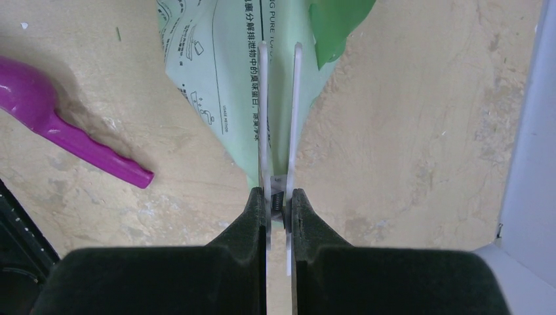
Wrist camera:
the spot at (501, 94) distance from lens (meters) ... 0.43
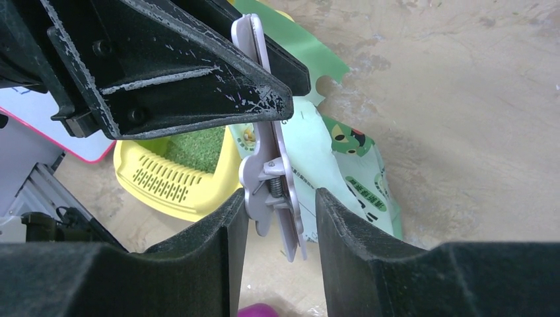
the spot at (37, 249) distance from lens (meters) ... 0.03
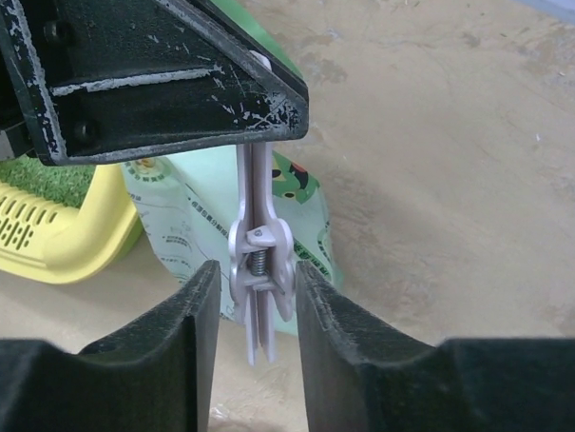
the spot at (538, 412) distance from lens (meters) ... 0.03
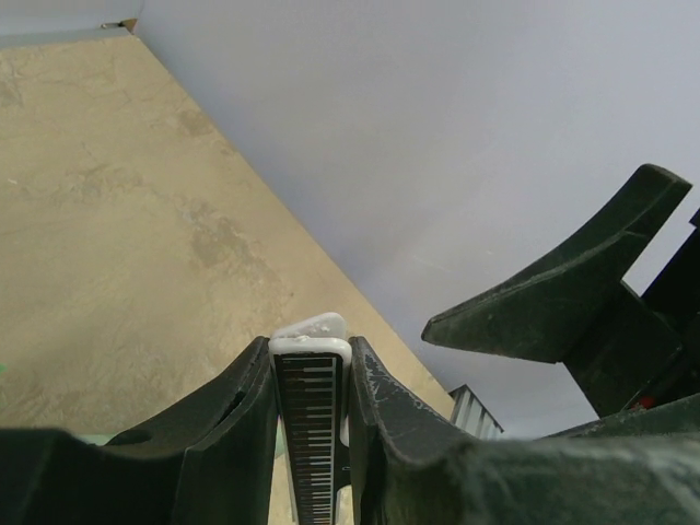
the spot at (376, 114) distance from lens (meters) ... 0.60
